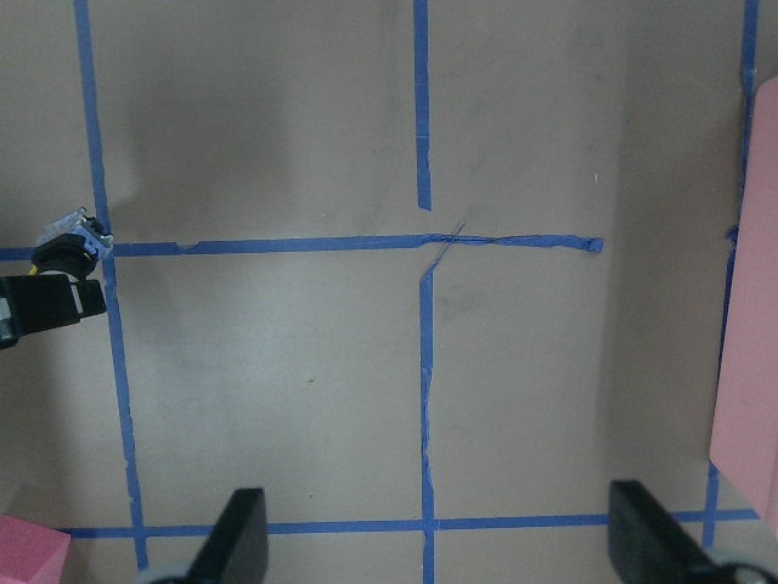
jaws-to-pink cube seen at x=33, y=550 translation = left 30.5 cm; down 18.0 cm; forward 27.4 cm
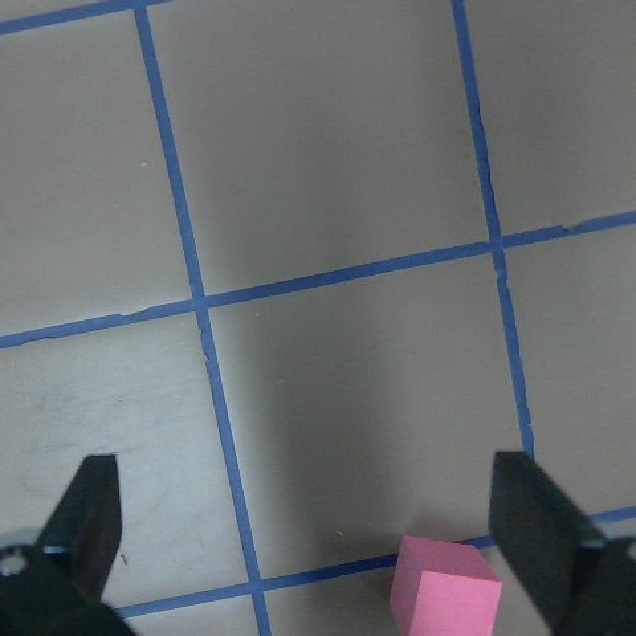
jaws-to-pink cube translation = right 11.6 cm; down 22.0 cm; forward 25.2 cm
